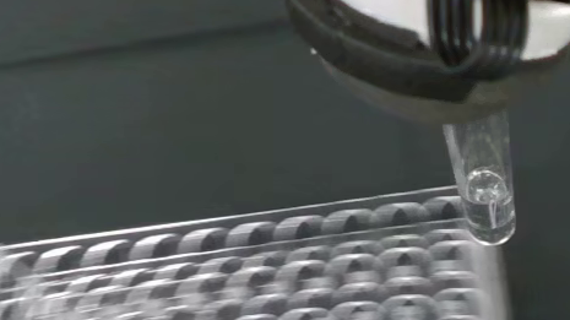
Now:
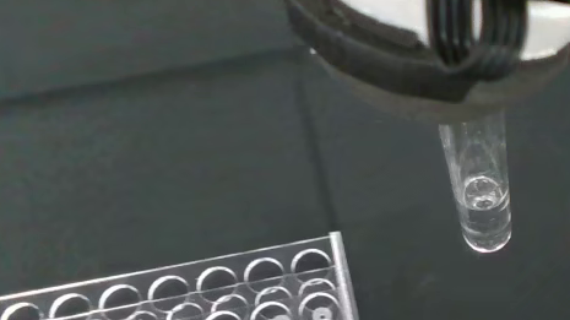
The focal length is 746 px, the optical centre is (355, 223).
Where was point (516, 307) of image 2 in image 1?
out of view
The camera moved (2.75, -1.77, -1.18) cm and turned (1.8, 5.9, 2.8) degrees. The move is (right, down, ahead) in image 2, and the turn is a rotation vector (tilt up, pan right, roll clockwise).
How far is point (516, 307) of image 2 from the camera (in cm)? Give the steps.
Same point in image 1: out of view, so can't triangulate
Depth by eye ≈ 44.2 cm
